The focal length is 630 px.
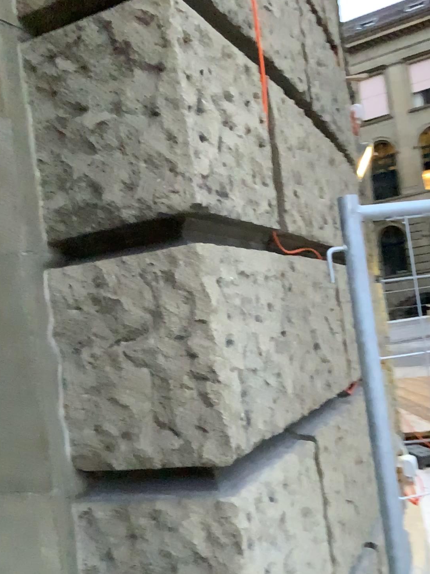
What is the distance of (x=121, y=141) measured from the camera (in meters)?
1.30

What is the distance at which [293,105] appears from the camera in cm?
205

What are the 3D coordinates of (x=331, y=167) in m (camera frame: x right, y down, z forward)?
(0.48, -0.48, 2.57)

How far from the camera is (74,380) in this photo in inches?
53.2

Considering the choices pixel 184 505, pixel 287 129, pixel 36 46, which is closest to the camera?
pixel 184 505

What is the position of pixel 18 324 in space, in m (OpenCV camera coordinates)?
(-0.42, 0.08, 1.35)

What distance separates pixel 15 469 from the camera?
1.36 metres

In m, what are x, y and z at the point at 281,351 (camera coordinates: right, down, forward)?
(0.17, 0.16, 1.58)

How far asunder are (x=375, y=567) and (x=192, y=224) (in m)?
1.50

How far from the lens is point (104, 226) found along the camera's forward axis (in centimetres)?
135

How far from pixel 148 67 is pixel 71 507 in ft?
3.10

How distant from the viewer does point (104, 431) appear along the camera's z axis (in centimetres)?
132

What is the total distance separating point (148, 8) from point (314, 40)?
1441 millimetres

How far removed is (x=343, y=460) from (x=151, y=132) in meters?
1.24

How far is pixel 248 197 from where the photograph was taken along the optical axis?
5.08 feet

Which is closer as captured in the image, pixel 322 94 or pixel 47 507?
pixel 47 507

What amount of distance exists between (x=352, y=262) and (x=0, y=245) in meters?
0.75

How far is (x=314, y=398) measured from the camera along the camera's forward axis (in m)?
1.82

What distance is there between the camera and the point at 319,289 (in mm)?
2015

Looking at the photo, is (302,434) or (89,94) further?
(302,434)

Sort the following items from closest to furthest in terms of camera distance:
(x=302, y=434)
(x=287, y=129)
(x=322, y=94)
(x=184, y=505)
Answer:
(x=184, y=505), (x=302, y=434), (x=287, y=129), (x=322, y=94)

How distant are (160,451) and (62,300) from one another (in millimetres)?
385

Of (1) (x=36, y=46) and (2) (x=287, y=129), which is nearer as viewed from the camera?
(1) (x=36, y=46)
